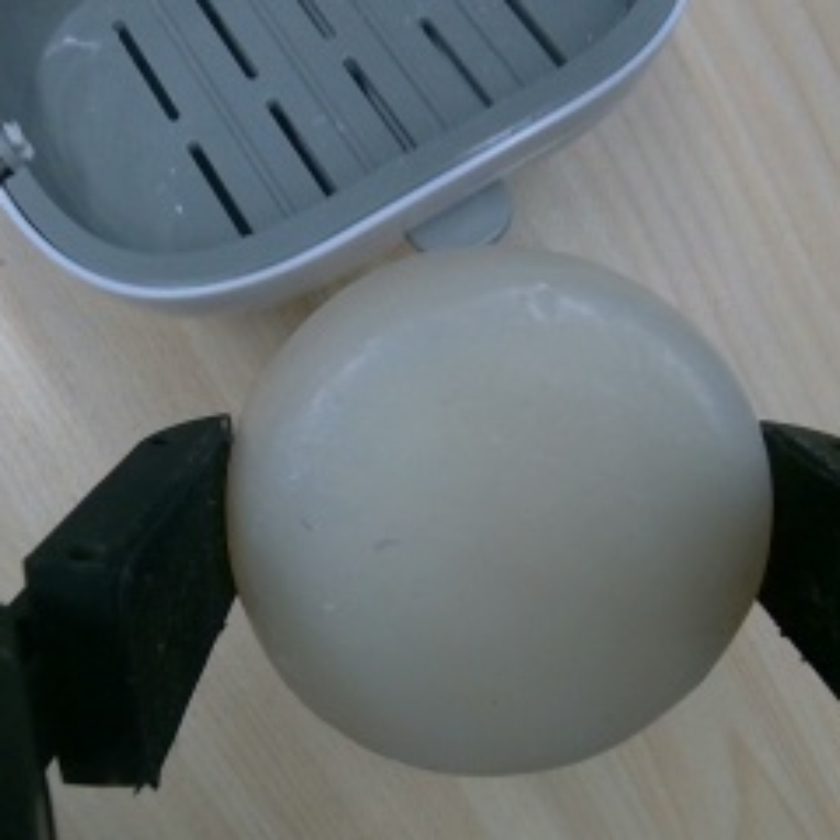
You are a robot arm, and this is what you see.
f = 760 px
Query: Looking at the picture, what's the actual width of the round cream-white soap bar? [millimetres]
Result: The width of the round cream-white soap bar is 59 mm.
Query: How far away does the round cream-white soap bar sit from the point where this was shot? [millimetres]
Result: The depth of the round cream-white soap bar is 76 mm.
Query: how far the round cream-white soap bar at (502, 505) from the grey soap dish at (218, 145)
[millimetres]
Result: The grey soap dish at (218, 145) lies at a distance from the round cream-white soap bar at (502, 505) of about 105 mm.
